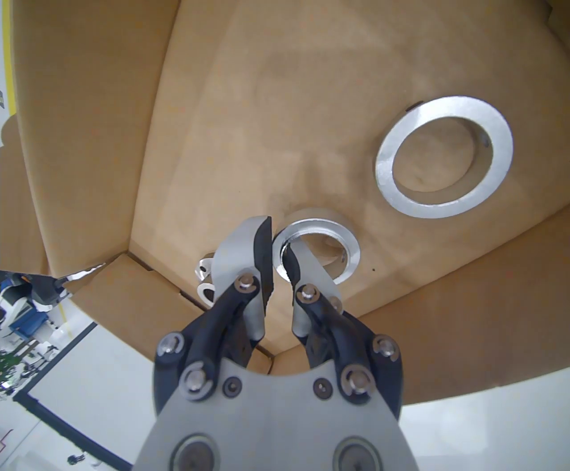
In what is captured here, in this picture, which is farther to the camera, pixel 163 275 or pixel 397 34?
pixel 163 275

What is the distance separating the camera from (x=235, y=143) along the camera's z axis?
0.123 m

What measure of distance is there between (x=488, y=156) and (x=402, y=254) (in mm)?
62

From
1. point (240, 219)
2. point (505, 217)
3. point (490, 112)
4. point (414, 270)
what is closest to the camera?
point (490, 112)

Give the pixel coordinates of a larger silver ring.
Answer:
[498,151]

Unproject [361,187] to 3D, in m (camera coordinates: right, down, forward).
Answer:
(0.044, -0.027, 0.111)

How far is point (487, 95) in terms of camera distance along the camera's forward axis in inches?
2.93

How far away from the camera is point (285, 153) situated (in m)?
0.116

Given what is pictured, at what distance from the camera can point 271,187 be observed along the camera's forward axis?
129mm

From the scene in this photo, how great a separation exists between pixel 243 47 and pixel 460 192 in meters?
0.118

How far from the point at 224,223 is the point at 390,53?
5.16 inches

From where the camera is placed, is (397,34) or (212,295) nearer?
(397,34)

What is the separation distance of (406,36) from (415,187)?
61mm

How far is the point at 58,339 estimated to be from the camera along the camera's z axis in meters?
4.217

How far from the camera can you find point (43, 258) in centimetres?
17.5

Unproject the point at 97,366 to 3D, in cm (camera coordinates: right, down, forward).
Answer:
(-43.9, 31.3, 48.9)

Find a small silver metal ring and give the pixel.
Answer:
(349, 256)

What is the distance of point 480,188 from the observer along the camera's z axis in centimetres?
8.2

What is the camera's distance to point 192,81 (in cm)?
11.2
